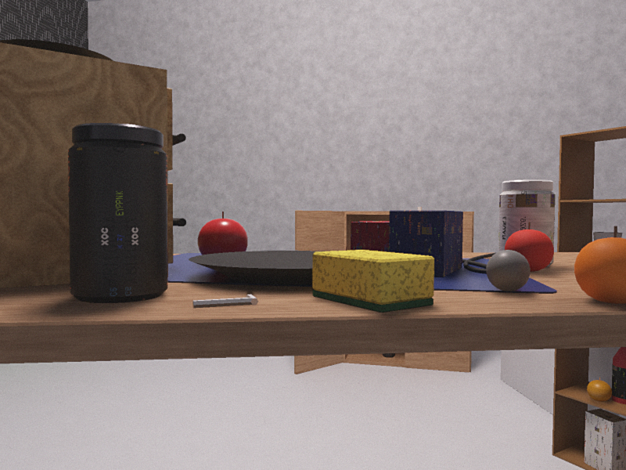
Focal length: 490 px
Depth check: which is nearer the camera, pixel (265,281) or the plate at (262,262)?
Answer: pixel (265,281)
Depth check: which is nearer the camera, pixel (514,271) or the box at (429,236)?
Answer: pixel (514,271)
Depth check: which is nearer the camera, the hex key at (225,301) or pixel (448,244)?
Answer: the hex key at (225,301)
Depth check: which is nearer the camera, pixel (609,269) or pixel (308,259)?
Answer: pixel (609,269)
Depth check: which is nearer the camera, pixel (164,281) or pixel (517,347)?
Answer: pixel (517,347)
